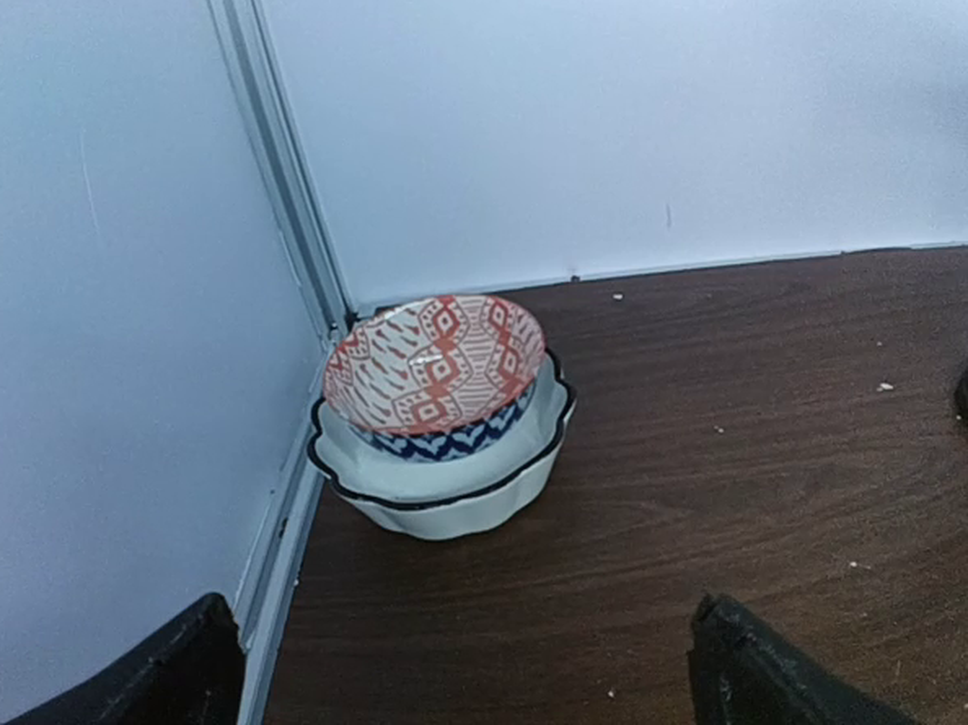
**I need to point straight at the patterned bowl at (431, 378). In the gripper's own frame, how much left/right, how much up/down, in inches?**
left by 0.9 in, down by 2.6 in

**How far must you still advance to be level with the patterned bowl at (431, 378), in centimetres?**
around 23.2 cm

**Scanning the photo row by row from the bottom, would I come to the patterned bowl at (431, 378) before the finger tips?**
no

